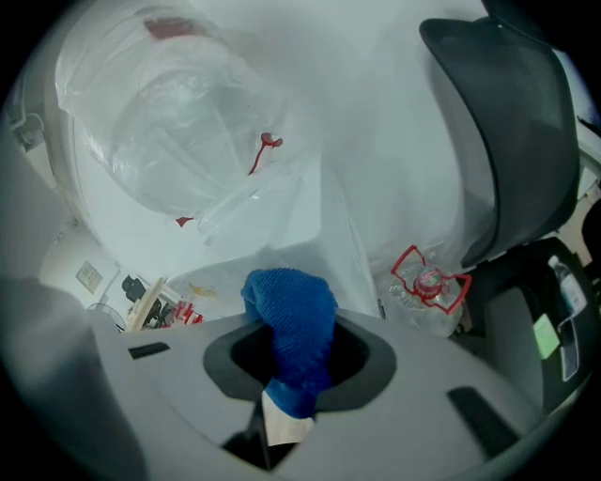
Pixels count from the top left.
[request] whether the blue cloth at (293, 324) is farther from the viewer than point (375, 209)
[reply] Nope.
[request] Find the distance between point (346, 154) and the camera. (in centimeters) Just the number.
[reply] 26.4
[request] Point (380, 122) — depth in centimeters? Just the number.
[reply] 21.0
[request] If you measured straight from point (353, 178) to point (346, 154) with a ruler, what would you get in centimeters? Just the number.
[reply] 5.5
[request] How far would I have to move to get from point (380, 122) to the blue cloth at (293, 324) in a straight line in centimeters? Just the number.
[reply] 34.5
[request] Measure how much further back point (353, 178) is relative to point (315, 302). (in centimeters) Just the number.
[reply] 21.9
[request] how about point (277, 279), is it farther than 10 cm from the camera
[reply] Nope.
